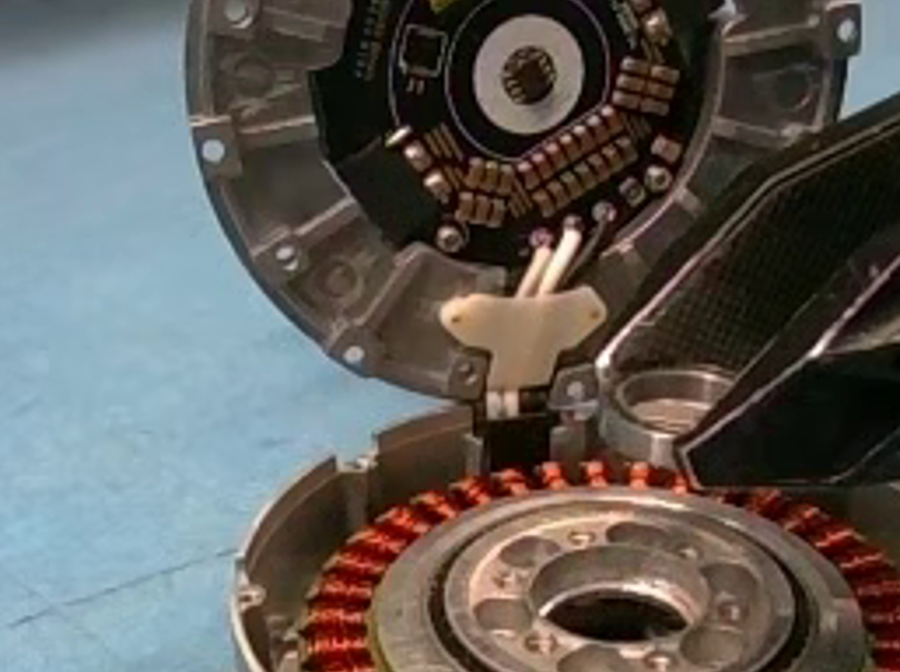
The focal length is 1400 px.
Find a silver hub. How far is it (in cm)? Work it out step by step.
Pixel: (604, 631)
Opposite edges: (376, 631), (863, 631)
Apparent span = 863 - 376 = 487 px
Actual span ≈ 5.5 cm
Depth = focal length · actual span / apparent span = 1400 · 5.5 / 487 = 15.8 cm
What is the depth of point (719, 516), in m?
0.18
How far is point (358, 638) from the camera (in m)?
0.16
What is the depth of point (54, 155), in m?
0.38
